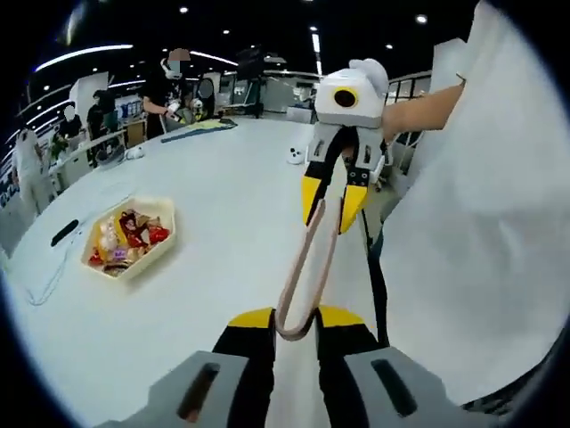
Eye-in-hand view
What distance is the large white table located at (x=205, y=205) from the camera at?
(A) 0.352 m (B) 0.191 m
A
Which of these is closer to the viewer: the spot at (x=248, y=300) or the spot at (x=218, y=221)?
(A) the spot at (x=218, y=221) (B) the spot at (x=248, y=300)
B
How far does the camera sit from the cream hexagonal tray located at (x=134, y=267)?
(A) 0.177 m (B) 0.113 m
A
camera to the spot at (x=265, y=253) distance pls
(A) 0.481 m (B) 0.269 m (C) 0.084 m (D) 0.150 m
B
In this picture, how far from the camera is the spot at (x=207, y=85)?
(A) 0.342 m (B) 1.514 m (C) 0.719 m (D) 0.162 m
B
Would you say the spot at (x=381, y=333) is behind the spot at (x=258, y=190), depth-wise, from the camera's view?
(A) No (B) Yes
A
